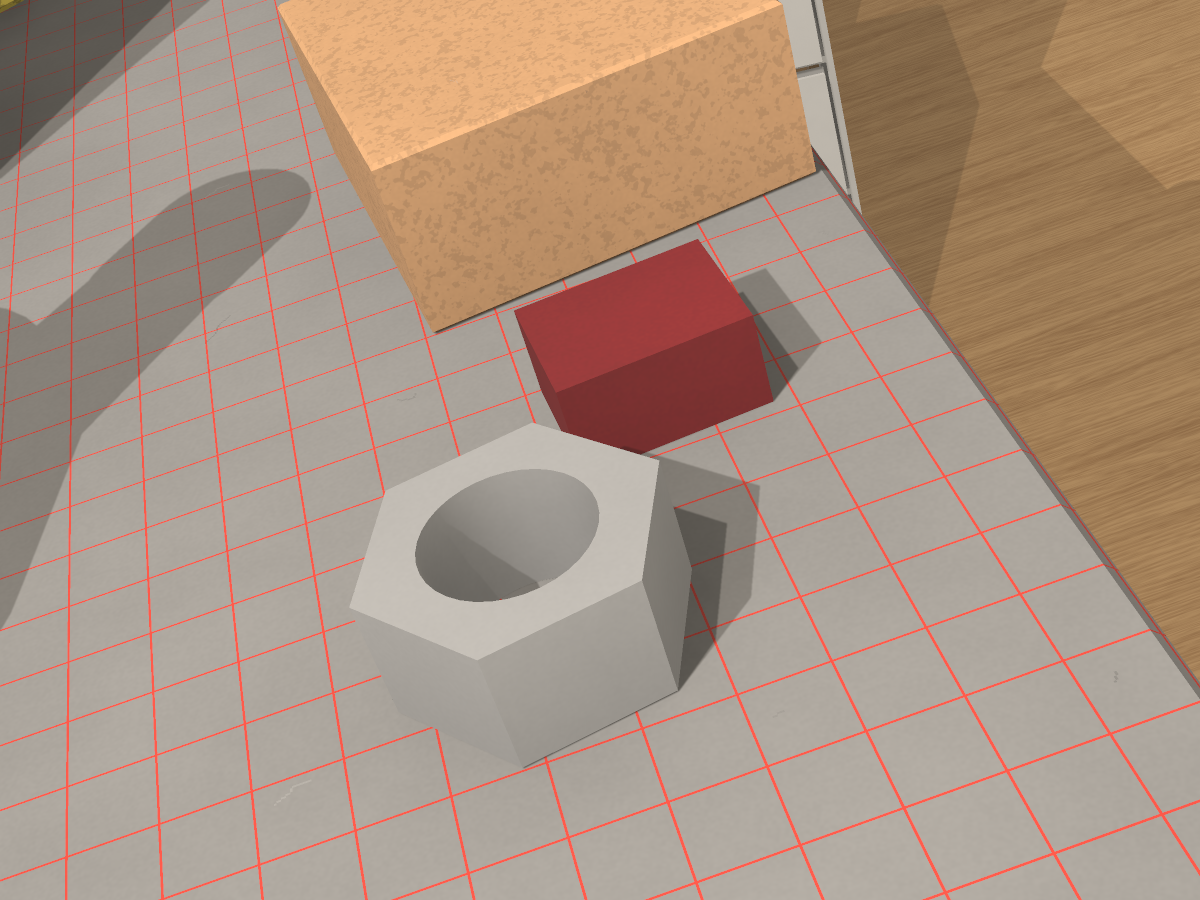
the box at column 546, row 129 → point column 1111, row 164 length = 1610 millimetres
3D dist the block at column 647, row 352 to the nut at column 549, row 635 = 58 millimetres
the block at column 647, row 352 camera depth = 262 millimetres
